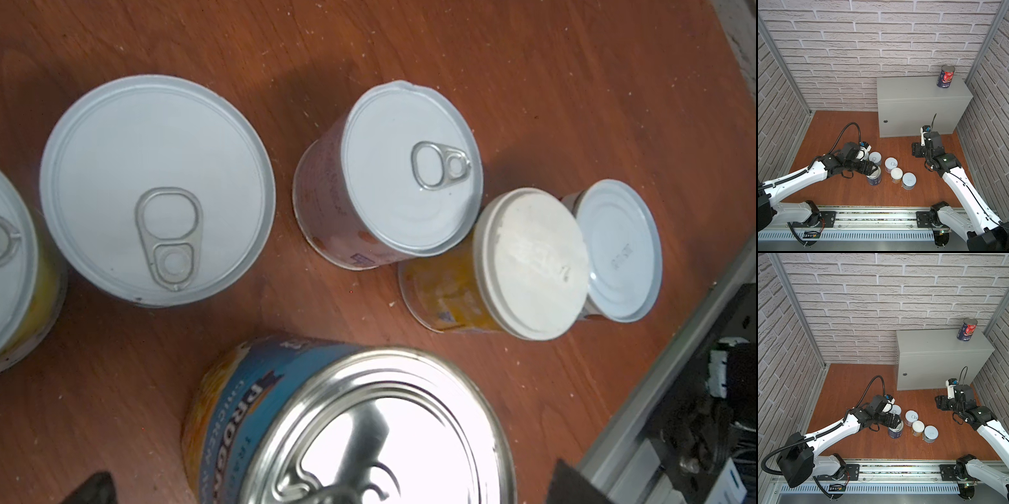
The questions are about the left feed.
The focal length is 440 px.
What is the forward (approach-axis) distance from the jaw tips to the tall blue soup tin located at (363, 476) (mm)? 17 millimeters.
How far is the tall blue soup tin located at (363, 476) displaced sideways from the gripper fingers (mm)? 9 millimeters to the right, roughly.
What distance separates the orange tin located at (497, 268) from the camera (mm)? About 189 millimeters from the camera.
lateral/vertical alignment correction for the white-labelled tin located at (155, 194)
Answer in mm. 59 millimeters to the left and 35 millimeters up, then it's aligned.
how far do I still have to push forward to be even with the white-labelled tin located at (155, 194)
Answer in mm. Approximately 79 millimeters.
Left or right of the gripper: the orange tin located at (497, 268)? Confirmed: right.
